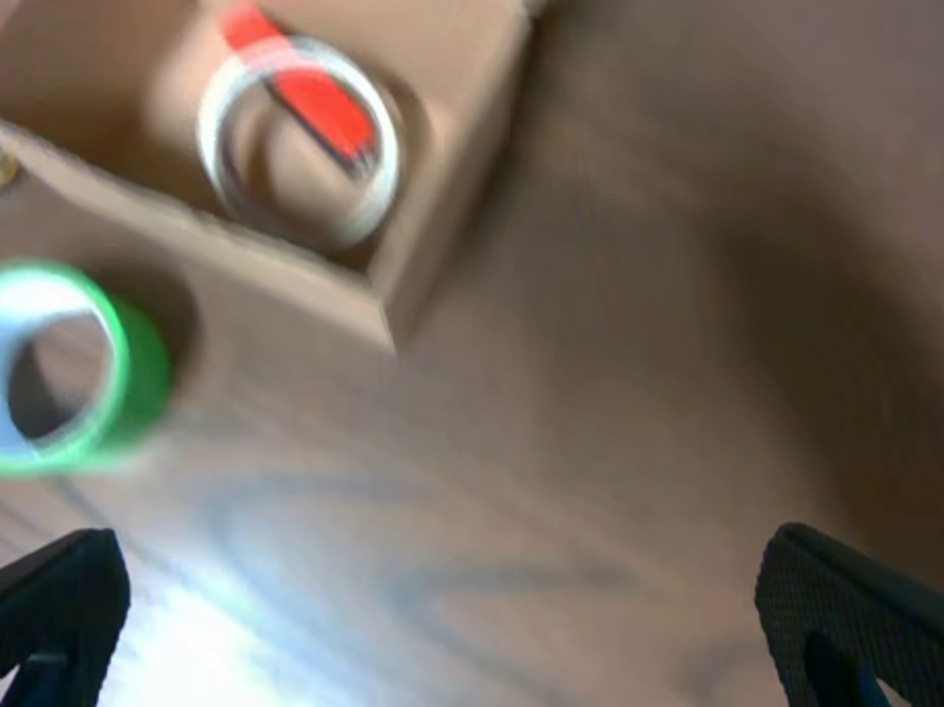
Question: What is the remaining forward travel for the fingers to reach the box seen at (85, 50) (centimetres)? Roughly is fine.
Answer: ~26 cm.

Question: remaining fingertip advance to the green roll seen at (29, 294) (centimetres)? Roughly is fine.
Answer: ~21 cm.

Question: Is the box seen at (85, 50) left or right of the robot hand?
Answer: Left.

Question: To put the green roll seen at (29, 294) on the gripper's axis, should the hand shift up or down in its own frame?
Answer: Down.

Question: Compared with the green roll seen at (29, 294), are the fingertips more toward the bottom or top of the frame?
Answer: Bottom.

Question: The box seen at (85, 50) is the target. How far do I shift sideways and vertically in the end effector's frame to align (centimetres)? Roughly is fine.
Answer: Left: 17 cm and up: 6 cm.

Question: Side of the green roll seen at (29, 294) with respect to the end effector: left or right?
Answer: Left.

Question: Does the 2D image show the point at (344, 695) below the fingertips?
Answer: Yes.

